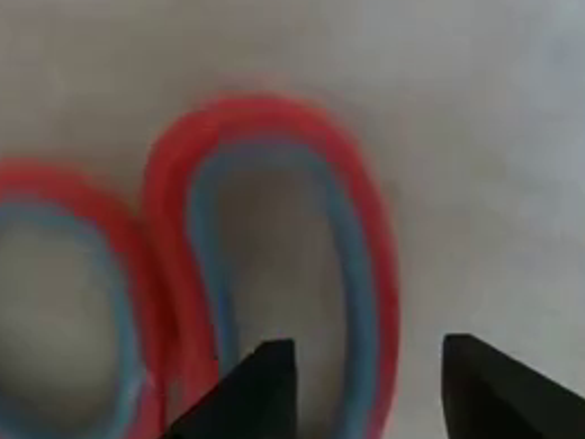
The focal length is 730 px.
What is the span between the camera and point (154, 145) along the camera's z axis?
0.104 meters

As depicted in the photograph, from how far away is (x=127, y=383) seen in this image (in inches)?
4.24

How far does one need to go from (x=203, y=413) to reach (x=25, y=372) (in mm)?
43

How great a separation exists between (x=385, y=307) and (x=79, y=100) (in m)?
0.054

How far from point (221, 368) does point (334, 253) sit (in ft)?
0.079

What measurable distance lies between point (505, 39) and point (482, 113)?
0.037ft

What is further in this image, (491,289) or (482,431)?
(491,289)

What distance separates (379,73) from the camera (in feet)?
0.349

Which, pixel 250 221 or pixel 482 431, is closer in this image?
pixel 482 431

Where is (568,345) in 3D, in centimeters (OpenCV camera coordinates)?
(4.7, 2.2, 12.4)

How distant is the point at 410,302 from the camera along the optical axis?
117 millimetres

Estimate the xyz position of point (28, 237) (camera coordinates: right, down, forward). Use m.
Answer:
(-0.038, 0.003, 0.104)

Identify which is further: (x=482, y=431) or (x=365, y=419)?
(x=365, y=419)

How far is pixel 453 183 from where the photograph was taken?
0.113 meters

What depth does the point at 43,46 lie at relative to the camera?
0.098 m

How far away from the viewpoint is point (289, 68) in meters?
0.104

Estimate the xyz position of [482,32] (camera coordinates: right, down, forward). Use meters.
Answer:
(0.028, -0.027, 0.107)

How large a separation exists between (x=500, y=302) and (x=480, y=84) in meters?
0.036

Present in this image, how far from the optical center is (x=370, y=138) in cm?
10.9

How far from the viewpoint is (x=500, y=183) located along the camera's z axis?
0.114 m

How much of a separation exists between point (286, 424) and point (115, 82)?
51 millimetres
